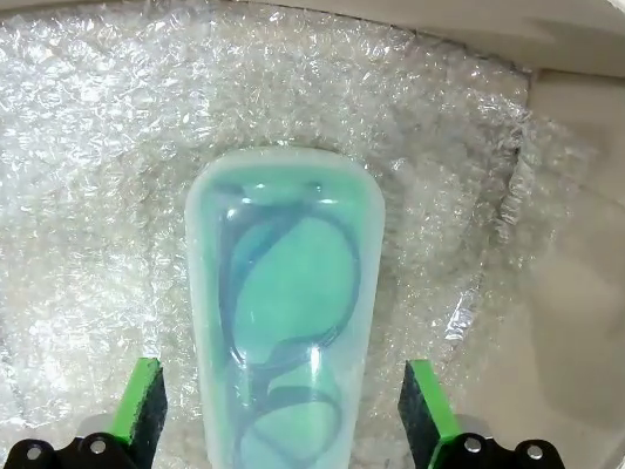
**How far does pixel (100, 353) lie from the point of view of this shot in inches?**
6.2 inches.

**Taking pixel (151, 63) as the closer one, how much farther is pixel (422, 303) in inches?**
1.5 inches.

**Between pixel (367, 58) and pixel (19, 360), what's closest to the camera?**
Pixel (367, 58).

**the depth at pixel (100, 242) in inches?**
5.6 inches.

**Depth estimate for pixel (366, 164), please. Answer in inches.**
5.6 inches.

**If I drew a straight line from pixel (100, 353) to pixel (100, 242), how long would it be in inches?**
2.0 inches.

